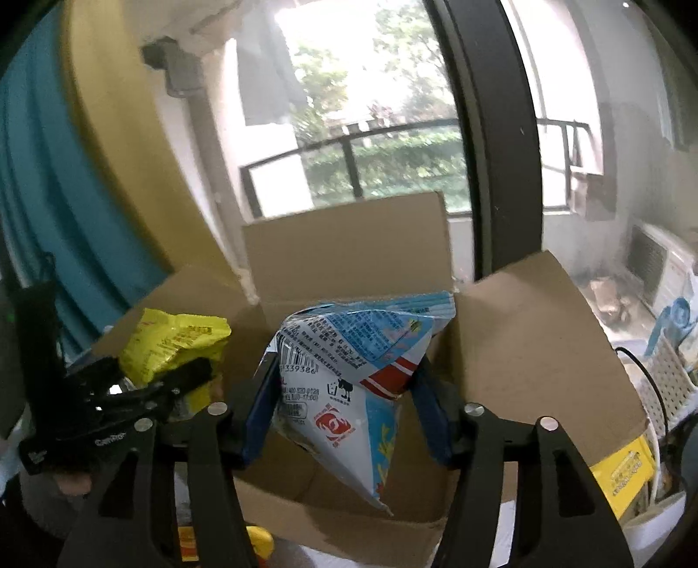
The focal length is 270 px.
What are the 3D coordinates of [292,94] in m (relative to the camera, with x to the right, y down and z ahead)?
(-0.202, -0.723, 0.815)

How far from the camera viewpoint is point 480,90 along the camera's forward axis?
17.5 centimetres

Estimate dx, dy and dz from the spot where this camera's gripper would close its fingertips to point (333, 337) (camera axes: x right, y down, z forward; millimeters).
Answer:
(-5, -18, -33)

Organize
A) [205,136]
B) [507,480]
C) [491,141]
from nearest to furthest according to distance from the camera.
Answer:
[507,480]
[491,141]
[205,136]

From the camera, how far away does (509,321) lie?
7.32 inches

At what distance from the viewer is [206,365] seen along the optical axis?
17.3 centimetres

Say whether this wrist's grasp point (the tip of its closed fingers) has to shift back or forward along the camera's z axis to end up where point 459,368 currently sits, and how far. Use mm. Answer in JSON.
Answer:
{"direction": "forward", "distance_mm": 66}

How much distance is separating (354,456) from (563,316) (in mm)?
172

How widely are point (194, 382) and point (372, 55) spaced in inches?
44.70

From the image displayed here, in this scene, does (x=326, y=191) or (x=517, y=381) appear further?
(x=326, y=191)

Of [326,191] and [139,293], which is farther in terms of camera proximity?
[326,191]

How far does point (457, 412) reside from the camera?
0.073 metres

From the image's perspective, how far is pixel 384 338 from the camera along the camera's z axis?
9.5 cm

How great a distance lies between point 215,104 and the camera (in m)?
1.222

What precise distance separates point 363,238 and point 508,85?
0.234m

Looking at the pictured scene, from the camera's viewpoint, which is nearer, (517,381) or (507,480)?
(507,480)

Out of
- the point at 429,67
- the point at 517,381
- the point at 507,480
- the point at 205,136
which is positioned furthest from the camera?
the point at 205,136

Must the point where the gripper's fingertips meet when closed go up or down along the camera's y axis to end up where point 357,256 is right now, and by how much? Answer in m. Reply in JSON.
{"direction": "up", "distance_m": 0.071}

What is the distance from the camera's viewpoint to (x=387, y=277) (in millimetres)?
309

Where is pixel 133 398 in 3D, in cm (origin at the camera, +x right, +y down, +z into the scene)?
(-12.6, 6.7, 11.2)

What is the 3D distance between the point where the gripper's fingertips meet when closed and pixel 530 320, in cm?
14.7

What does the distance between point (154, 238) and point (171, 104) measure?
1.505m

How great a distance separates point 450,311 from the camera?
0.102 m

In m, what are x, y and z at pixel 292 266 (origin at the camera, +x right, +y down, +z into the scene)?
(-0.069, -0.026, 0.343)

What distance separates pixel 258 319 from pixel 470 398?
0.997 ft

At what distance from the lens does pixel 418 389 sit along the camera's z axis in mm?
95

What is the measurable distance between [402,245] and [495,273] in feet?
0.348
